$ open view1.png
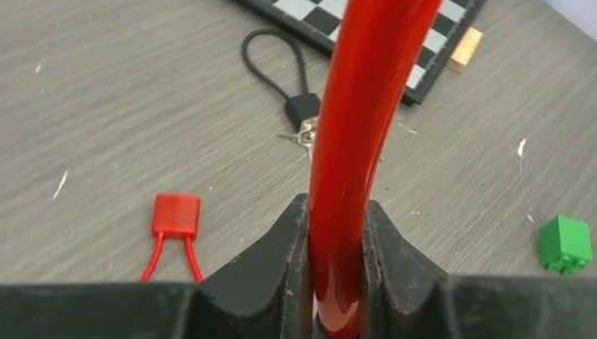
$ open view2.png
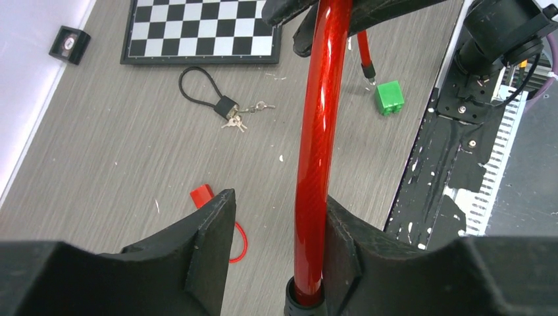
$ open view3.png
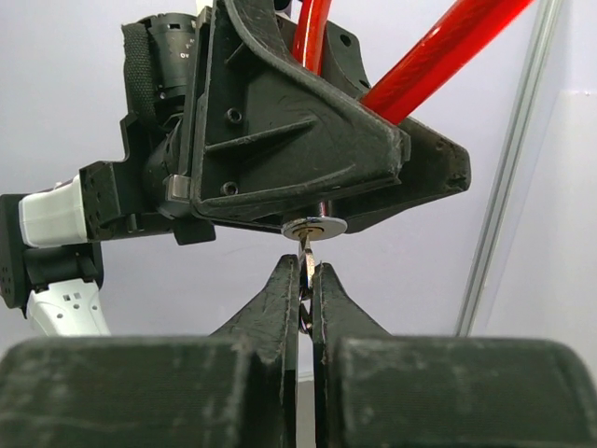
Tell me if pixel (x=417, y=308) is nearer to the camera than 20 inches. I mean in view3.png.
nope
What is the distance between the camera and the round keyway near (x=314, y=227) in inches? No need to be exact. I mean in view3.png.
6 inches
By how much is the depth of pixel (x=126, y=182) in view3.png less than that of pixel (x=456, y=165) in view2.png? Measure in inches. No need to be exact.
6 inches
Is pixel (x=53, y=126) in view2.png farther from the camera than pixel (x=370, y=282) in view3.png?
nope
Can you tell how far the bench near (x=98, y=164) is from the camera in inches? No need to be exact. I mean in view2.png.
22 inches
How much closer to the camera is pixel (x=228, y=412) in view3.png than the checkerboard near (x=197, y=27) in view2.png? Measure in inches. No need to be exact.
20 inches
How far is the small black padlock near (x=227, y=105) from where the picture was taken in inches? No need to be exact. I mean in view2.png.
20 inches
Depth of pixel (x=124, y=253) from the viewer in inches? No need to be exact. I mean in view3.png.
25 inches
